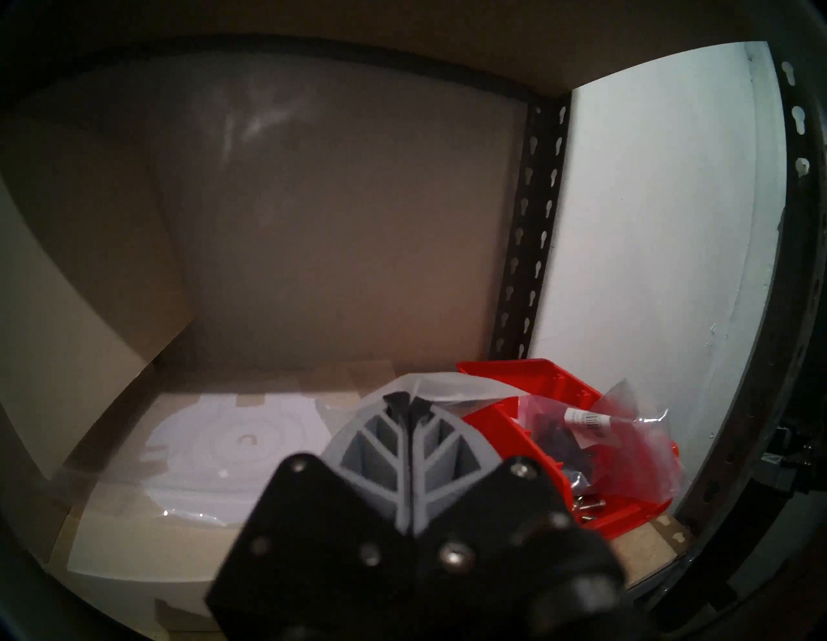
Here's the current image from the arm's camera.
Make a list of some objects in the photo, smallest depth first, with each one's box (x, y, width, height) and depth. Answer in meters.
metal screw: [438, 541, 37, 33], 0.052 m
metal screw: [250, 536, 21, 20], 0.053 m
metal screw: [359, 542, 23, 25], 0.053 m
metal screw: [510, 461, 27, 19], 0.075 m
cardboard box: [47, 362, 348, 270], 0.109 m
clear plastic bag: [519, 381, 164, 123], 0.189 m
metal screw: [575, 497, 32, 15], 0.209 m
red plastic bin: [456, 359, 215, 181], 0.212 m

